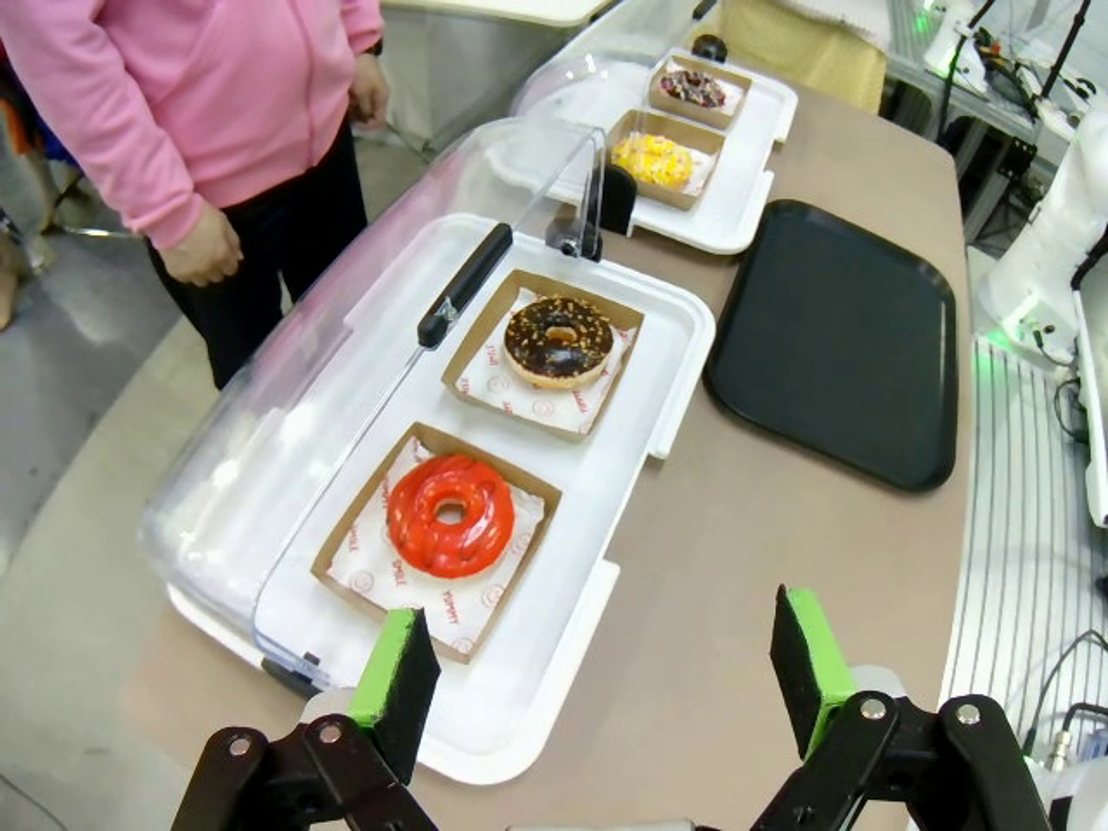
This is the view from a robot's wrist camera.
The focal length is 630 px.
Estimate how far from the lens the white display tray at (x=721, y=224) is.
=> 66.4 cm
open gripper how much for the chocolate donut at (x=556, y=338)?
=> 9.2 cm
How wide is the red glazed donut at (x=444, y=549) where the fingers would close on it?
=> 8.8 cm
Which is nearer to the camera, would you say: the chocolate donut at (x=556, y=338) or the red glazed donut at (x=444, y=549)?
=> the red glazed donut
